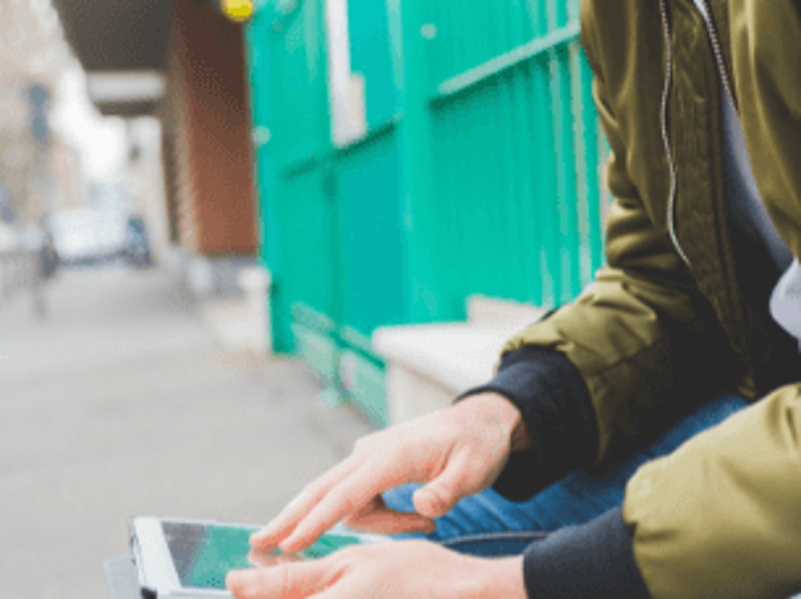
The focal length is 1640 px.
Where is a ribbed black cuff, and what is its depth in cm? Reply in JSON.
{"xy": [592, 589], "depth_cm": 81.0}
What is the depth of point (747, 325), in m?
1.09
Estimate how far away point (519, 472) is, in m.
1.09
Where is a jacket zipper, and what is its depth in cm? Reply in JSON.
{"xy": [666, 124], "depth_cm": 105.8}
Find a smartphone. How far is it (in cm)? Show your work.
Position in the image: (205, 563)
Opposite edges: (134, 566), (378, 540)
Span in the image = sqrt((378 - 134)^2 + (566 - 540)^2) = 245 px
Actual span: about 13.7 cm
Distance = focal length * actual span / span in the image = 1640 * 13.7 / 245 = 91.7 cm
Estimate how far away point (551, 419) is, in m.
1.09
